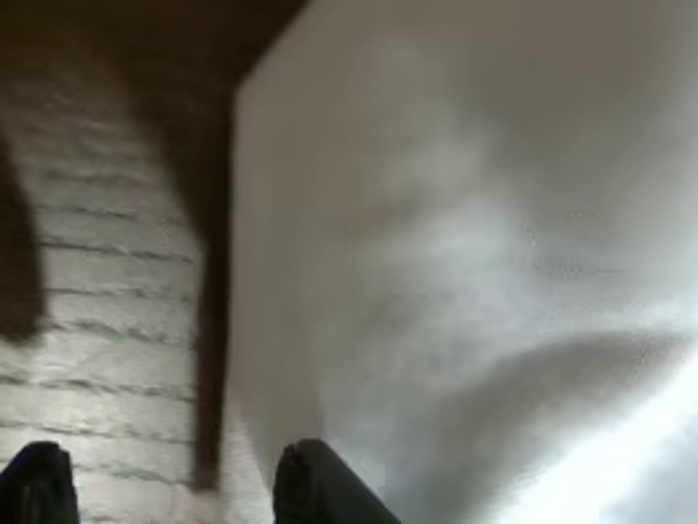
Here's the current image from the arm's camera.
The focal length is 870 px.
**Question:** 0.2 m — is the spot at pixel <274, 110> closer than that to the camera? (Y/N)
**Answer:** Y

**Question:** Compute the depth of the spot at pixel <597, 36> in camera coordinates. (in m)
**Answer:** 0.104

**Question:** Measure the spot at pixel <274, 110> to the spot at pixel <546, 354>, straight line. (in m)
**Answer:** 0.052

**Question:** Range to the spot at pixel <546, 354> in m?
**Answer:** 0.125

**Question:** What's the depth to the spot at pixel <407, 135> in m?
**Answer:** 0.103

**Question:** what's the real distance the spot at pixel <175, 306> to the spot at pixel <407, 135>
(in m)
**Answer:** 0.036

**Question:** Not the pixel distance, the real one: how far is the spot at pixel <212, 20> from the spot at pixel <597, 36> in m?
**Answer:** 0.044

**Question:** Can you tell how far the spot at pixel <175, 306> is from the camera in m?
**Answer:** 0.109

